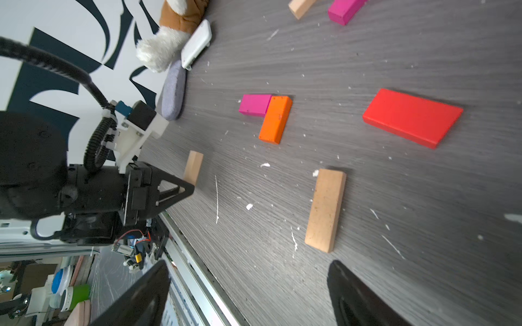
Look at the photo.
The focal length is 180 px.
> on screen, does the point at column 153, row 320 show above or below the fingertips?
The point at column 153, row 320 appears below the fingertips in the photo.
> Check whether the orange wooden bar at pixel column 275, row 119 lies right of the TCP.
yes
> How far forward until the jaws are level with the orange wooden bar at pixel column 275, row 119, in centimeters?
It's 18.5 cm.
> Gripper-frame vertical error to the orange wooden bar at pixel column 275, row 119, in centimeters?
2.7 cm up in the tool frame.
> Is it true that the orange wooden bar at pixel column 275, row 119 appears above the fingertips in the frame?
Yes.
